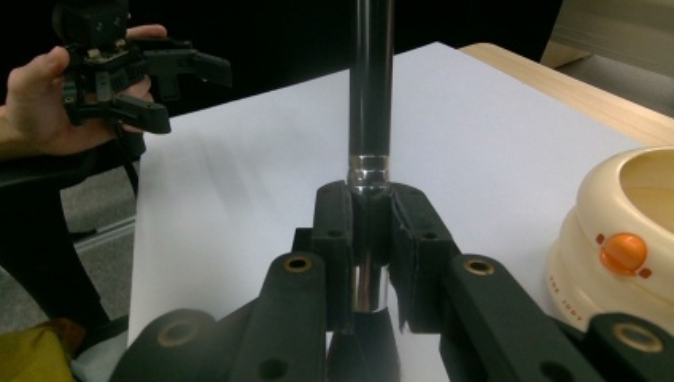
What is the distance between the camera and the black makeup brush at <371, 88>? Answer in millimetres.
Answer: 81 mm
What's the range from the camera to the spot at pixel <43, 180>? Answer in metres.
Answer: 0.334 m
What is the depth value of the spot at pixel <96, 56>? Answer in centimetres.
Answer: 27.8 cm
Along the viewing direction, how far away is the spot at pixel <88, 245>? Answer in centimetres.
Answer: 125.8 cm
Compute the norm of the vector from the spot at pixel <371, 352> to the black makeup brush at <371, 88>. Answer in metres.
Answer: 0.065 m
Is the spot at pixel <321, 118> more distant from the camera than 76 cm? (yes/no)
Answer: no
